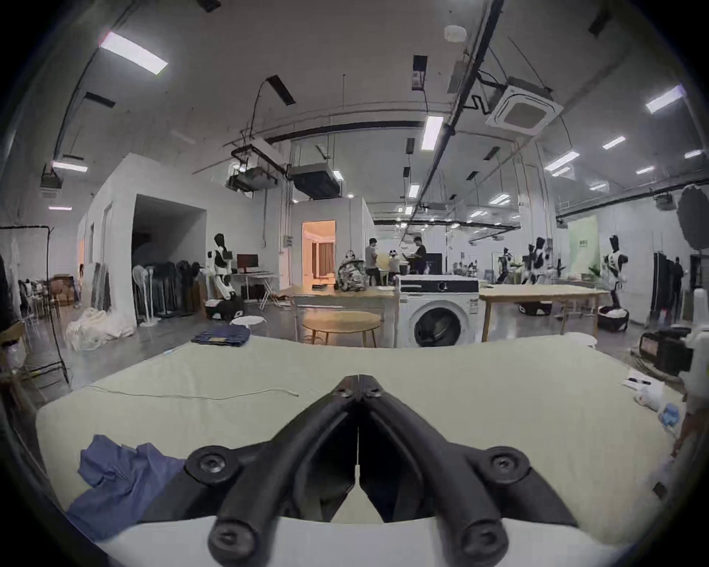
Of the spot at pixel column 206, row 296 and the spot at pixel column 303, row 401, the lower depth value goes to the spot at pixel column 303, row 401.
From the lens, the spot at pixel column 393, row 241 is about eight hundred twenty-seven centimetres away.
Depth-wise, of the spot at pixel column 453, row 246 and the spot at pixel column 177, row 293, the nearer is the spot at pixel column 177, row 293.
In this image, the depth of the spot at pixel column 192, row 248 is roughly four hundred ten centimetres.
The scene depth at the spot at pixel column 280, row 294 is one hundred fifty-seven centimetres.
